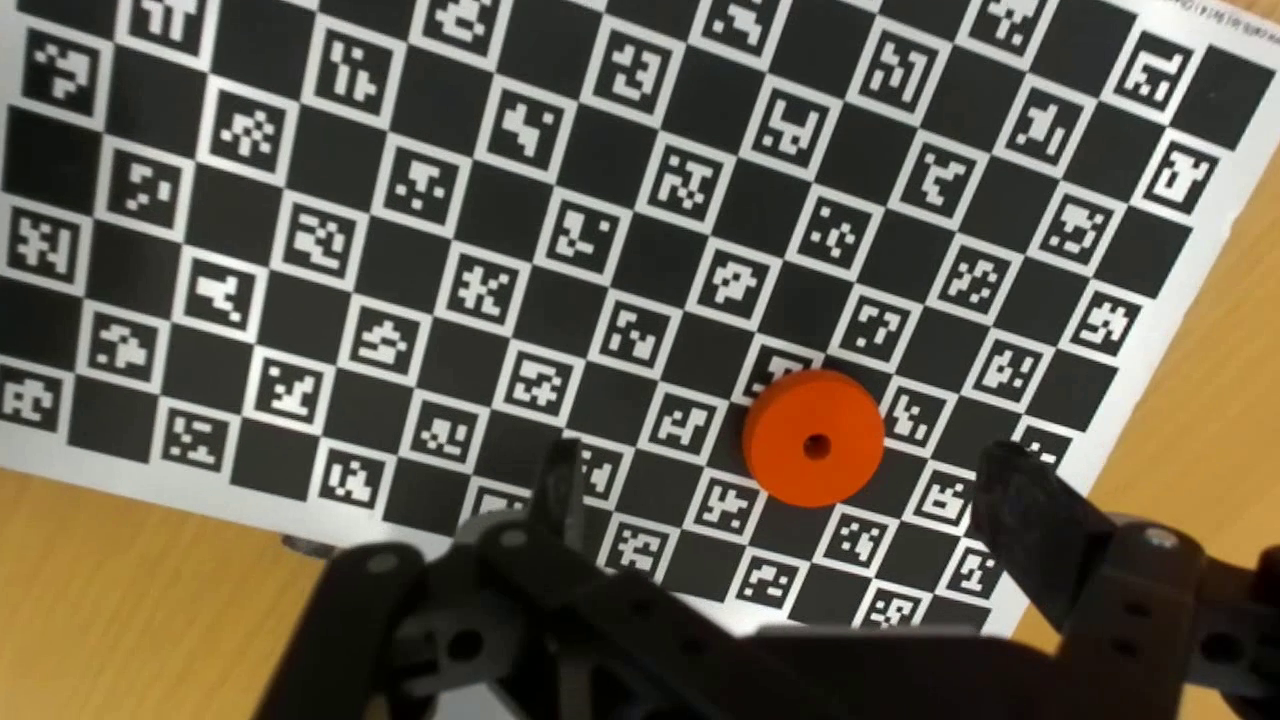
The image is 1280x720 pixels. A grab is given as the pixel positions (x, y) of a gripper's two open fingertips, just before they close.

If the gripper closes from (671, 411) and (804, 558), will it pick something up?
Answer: No

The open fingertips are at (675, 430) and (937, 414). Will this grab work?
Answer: Yes

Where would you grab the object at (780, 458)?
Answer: [[718, 493], [900, 368]]

